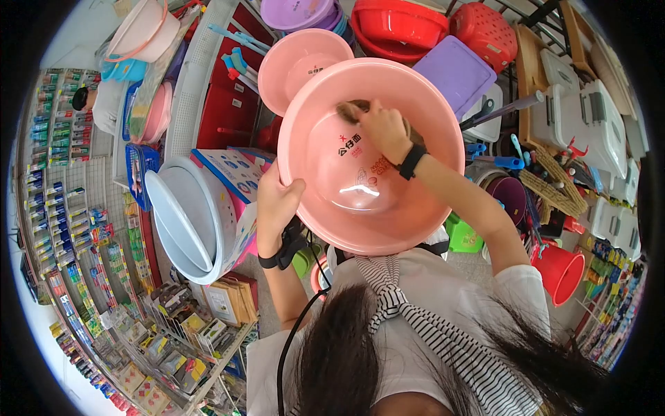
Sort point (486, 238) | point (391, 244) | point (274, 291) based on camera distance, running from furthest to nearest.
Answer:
point (391, 244) → point (274, 291) → point (486, 238)

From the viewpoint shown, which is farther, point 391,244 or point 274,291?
point 391,244

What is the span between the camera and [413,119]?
38.5 centimetres

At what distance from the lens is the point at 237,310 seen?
53.90 inches

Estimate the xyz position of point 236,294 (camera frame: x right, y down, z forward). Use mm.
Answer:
(-697, 660, 1355)

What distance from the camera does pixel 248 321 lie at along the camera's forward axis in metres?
1.43

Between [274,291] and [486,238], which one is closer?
[486,238]

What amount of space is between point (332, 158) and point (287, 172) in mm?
160

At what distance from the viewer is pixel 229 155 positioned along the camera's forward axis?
2.599 ft

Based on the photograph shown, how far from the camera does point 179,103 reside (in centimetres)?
64.4

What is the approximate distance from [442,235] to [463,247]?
37.59 inches

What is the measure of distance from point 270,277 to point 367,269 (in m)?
0.15

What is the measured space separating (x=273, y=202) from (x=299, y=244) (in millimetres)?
82

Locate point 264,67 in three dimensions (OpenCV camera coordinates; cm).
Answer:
(-23.5, -49.0, 61.6)

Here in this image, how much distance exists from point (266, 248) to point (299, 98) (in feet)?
0.75

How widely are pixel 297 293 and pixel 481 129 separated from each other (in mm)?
1025

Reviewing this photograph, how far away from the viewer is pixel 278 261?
0.31 metres

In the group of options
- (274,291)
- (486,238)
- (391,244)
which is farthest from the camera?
(391,244)

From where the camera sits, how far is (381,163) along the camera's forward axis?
465 mm

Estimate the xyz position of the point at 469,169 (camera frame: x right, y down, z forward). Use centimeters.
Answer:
(65.7, -17.0, 83.6)

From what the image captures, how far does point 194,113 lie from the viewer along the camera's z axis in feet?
2.44

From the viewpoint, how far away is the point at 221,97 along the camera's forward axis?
2.910ft
